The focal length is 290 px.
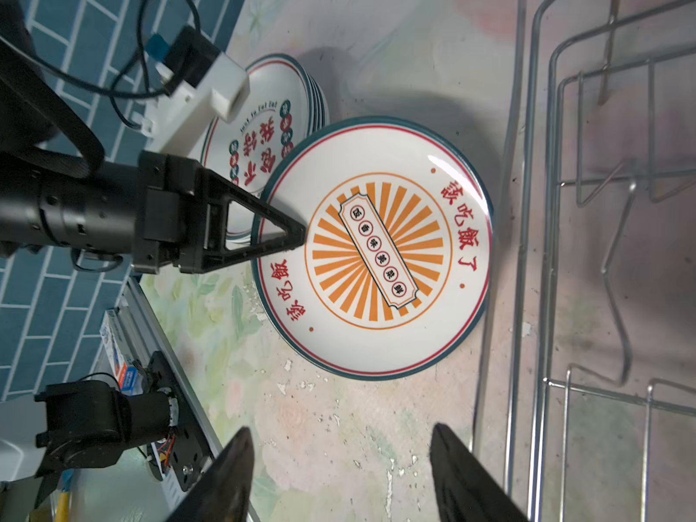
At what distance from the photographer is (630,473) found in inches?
6.45

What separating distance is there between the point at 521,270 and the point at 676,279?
0.073 metres

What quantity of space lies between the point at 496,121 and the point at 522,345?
15.9cm

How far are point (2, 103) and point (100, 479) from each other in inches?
27.63

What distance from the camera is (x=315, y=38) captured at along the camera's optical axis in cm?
37.4

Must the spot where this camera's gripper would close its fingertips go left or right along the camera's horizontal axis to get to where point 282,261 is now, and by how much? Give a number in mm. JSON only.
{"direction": "left", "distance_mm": 46}

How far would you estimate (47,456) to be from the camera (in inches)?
10.75

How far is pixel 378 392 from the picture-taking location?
0.254m

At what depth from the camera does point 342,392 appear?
274 millimetres

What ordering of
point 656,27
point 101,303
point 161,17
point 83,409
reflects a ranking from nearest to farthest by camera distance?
point 656,27
point 83,409
point 161,17
point 101,303

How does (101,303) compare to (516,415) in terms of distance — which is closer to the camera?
(516,415)

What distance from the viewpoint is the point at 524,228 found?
21.4cm

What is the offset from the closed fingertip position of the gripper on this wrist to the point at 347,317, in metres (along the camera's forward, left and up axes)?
(0.130, -0.004, 0.014)

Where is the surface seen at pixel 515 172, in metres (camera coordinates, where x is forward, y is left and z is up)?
(0.224, -0.123, 0.060)

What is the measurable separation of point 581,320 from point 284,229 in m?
0.201

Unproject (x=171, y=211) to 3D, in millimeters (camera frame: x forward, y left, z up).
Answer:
(155, 95, 24)

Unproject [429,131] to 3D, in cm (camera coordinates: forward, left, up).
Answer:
(19.6, -5.3, 7.8)

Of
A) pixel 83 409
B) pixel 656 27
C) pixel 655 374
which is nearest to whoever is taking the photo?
pixel 655 374

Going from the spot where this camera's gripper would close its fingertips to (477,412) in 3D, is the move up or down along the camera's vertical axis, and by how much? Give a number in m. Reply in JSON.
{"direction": "down", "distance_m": 0.047}

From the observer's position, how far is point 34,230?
0.161 metres

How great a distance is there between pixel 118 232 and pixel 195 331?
302 millimetres

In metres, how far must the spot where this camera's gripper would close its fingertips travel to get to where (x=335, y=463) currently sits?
0.213

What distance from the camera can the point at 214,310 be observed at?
1.338 ft

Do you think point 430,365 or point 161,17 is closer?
point 430,365

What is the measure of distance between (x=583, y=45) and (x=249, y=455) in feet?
0.988

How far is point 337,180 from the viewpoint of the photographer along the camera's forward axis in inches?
8.48

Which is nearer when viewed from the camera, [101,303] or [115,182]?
[115,182]
